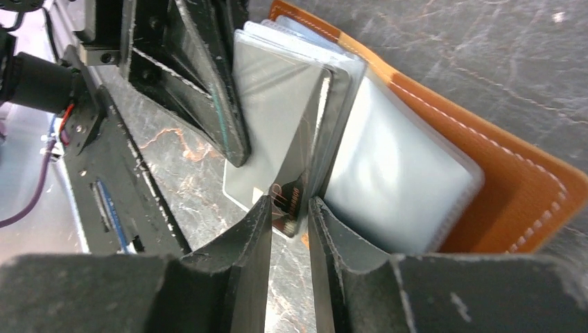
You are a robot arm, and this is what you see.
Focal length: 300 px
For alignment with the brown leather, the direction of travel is right.
